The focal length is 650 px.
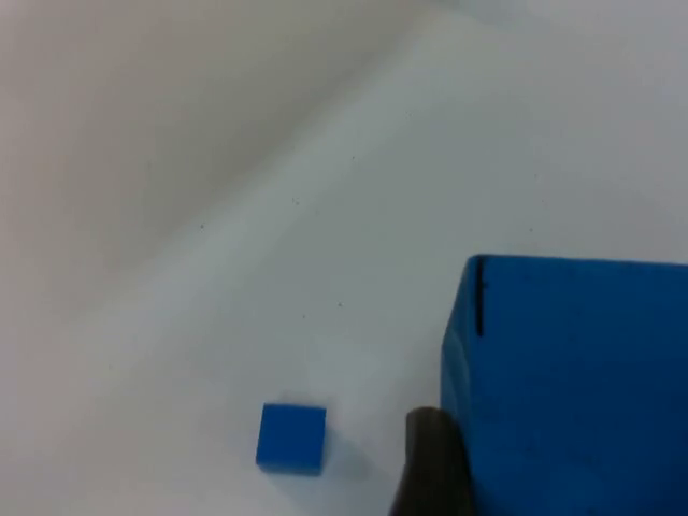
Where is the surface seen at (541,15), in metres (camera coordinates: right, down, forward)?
(0.142, -0.187, 0.474)

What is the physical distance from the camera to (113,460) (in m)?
0.320

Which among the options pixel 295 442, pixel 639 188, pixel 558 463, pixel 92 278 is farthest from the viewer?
pixel 639 188

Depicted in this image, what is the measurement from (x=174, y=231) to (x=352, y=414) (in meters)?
0.149

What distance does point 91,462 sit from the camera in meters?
0.320

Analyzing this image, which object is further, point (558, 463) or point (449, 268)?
point (449, 268)

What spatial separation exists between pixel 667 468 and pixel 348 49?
40.9 cm

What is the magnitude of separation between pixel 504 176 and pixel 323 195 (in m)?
0.113

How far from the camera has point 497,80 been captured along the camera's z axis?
443mm

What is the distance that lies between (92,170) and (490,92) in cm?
25.9

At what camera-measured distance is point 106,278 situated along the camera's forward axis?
0.367 meters

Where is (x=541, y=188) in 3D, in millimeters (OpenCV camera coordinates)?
(121, -54, 402)

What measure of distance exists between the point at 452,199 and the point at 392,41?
0.447ft

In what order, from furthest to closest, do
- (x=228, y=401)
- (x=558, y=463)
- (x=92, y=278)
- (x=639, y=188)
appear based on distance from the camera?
(x=639, y=188), (x=92, y=278), (x=228, y=401), (x=558, y=463)

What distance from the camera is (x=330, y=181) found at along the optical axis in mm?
401

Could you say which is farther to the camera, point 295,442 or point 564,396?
point 295,442

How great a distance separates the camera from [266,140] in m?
0.415

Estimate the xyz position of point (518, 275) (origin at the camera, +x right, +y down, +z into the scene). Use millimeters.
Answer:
(29, 0, 108)

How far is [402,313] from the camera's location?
0.360 m

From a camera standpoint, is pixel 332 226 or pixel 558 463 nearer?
pixel 558 463

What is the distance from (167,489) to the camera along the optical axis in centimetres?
31.4

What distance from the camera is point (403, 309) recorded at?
36.1 centimetres

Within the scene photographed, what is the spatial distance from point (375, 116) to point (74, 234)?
19.8cm
